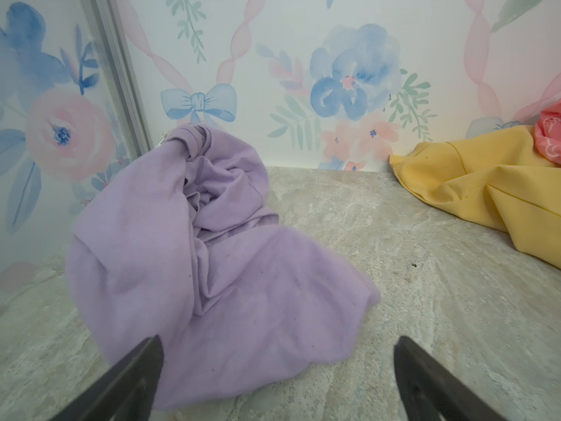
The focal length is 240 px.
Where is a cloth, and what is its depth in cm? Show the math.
Pixel: (186, 266)
Edge pixels: (113, 180), (290, 377)
Apparent size = √((290 − 113)² + (377 − 180)²) = 265 px
True size ≈ 19.4 cm
Distance from the camera = focal length × true size / apparent size = 240 × 19.4 / 265 = 17.6 cm
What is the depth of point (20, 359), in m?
0.188
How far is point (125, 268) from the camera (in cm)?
15.2
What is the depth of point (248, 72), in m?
0.416
